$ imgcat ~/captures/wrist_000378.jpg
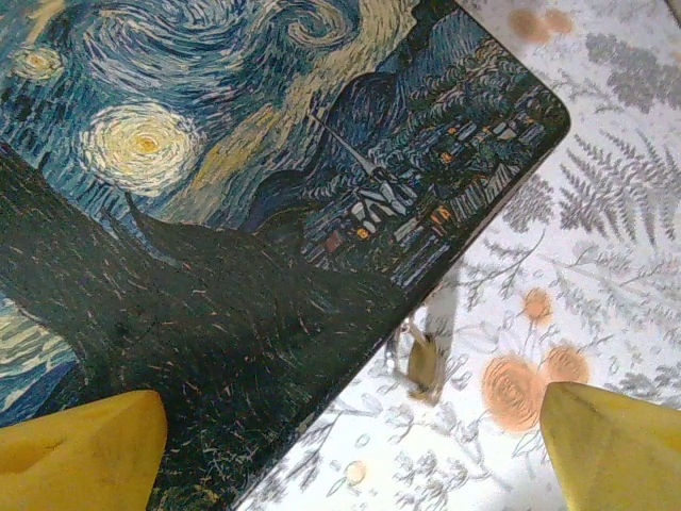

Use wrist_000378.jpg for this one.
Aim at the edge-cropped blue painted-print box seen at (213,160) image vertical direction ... up
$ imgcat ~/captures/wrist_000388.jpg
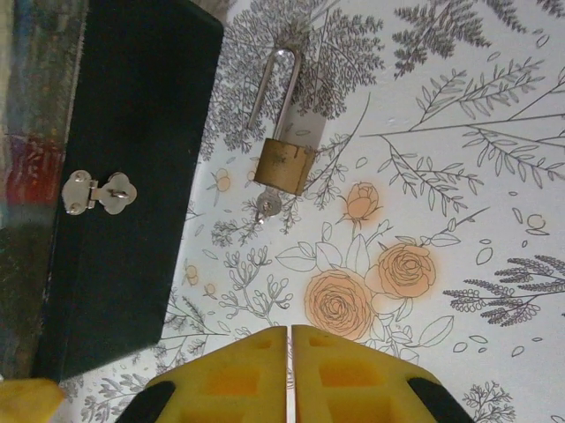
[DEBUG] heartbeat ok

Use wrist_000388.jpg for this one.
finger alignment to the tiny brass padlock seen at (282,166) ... left by 0.1 cm; up by 1.5 cm
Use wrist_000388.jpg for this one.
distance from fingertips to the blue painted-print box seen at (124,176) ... 13.8 cm
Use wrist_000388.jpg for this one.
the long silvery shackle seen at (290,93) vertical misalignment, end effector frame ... up by 5.0 cm
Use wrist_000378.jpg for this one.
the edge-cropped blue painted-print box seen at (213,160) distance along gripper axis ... 5.7 cm
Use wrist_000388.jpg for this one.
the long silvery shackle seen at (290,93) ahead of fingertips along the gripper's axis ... 13.6 cm
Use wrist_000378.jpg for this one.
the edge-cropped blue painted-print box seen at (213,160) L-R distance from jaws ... left by 4.2 cm
